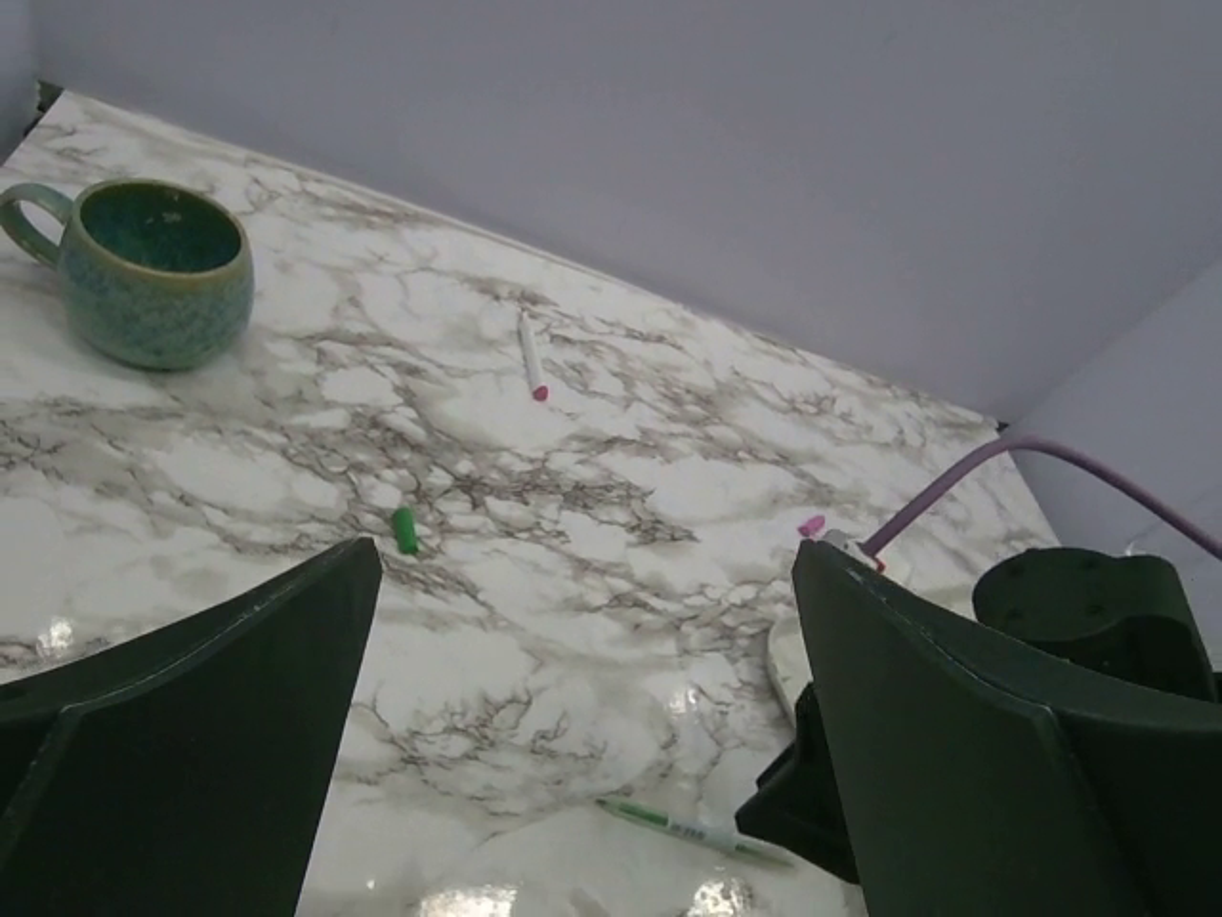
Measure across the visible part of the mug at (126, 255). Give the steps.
Actual size ≈ 11.4 cm
Opposite edges: (126, 180), (126, 362)
Apparent size = 362 - 180 = 182 px
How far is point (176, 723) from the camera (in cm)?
8.3
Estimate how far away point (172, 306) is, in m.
0.440
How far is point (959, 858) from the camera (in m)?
0.080
